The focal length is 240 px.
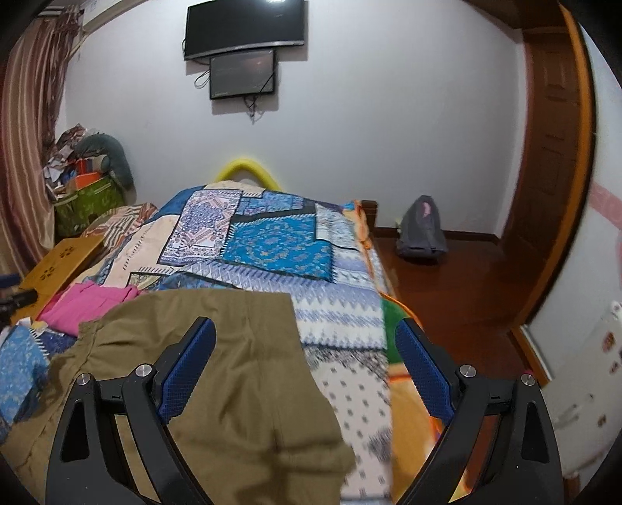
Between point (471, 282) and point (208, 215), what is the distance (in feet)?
5.01

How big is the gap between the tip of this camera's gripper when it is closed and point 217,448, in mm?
172

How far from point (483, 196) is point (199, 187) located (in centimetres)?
200.9

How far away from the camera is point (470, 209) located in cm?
159.3

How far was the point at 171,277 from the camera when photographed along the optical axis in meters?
0.36

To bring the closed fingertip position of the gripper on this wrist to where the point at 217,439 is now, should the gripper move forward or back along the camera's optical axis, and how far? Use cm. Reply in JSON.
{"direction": "forward", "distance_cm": 3.7}

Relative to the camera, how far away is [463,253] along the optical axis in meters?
1.55

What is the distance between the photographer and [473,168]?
139.6cm

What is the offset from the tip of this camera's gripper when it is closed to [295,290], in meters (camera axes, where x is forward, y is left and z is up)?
(0.256, 0.015, -0.017)

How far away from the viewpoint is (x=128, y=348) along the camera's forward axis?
0.817ft

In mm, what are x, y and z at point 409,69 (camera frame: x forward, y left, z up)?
(1055, -665, 1185)

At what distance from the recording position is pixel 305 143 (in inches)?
53.91

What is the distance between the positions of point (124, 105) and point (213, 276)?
5.799 ft

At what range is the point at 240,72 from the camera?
1041 millimetres

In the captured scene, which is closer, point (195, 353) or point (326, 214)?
point (195, 353)

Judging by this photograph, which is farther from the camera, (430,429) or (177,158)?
(177,158)

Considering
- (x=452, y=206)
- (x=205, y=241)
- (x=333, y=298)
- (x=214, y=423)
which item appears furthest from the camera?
(x=452, y=206)

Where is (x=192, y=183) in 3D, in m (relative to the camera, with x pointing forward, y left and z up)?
(1.480, 0.773, 0.516)

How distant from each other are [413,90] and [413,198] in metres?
0.77

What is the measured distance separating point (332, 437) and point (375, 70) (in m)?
1.64

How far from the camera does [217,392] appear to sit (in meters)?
0.21

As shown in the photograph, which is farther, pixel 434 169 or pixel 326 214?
pixel 434 169

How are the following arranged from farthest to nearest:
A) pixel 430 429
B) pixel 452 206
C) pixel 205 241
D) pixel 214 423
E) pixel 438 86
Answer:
pixel 452 206 → pixel 438 86 → pixel 205 241 → pixel 430 429 → pixel 214 423

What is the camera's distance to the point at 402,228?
4.879ft

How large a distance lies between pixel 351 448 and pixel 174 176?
175.3cm

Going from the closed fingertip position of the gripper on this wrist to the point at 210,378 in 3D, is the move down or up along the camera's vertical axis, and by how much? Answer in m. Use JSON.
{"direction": "down", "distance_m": 0.095}

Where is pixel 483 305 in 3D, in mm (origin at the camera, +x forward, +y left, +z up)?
(1106, -1057, -284)
